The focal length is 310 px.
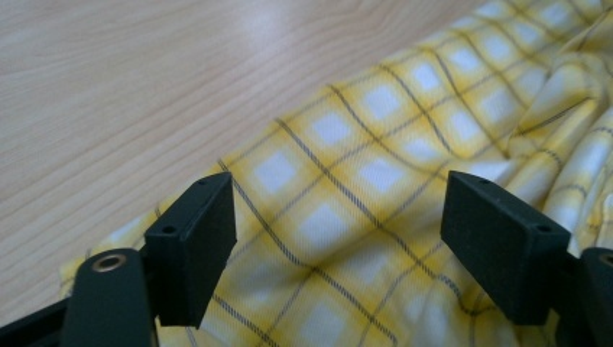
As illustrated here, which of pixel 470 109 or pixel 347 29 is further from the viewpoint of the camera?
pixel 347 29

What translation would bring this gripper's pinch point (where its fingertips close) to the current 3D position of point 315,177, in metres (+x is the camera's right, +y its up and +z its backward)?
(-0.006, 0.006, -0.019)

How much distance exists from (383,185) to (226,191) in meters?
0.07

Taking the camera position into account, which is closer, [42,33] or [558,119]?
[558,119]

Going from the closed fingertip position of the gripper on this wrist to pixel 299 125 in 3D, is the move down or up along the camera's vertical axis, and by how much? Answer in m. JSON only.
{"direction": "up", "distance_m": 0.029}

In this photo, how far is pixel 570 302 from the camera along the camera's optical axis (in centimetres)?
6.2

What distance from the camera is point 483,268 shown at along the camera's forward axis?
0.08 m

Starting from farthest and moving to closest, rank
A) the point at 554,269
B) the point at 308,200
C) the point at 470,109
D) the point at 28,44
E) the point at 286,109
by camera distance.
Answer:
the point at 28,44 → the point at 286,109 → the point at 470,109 → the point at 308,200 → the point at 554,269

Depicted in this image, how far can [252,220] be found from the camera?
0.13 meters

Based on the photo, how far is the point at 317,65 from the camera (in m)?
0.20

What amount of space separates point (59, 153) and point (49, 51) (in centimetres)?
9.5

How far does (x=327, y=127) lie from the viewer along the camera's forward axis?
0.14m

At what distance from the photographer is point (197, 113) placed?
0.18 meters

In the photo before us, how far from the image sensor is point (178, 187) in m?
0.16

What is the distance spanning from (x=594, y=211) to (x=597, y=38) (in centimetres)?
10.9

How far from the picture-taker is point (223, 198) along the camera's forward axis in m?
0.09

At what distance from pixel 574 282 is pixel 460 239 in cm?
3.0

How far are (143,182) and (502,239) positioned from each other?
154mm

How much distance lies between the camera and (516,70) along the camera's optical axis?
174 mm

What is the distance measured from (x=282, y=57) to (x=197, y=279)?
0.17 metres

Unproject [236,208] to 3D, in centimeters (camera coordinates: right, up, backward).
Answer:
(-2.8, -1.4, -12.7)

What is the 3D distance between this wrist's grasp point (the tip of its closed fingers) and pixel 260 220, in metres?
0.03

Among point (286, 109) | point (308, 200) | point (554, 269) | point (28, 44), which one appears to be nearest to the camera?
point (554, 269)

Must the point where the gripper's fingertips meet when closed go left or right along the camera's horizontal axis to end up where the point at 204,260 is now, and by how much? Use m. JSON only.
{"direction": "left", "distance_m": 0.034}

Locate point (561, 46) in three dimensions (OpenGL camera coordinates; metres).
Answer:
(0.156, 0.078, -0.191)

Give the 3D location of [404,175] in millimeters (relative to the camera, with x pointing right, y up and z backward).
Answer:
(42, -1, -137)
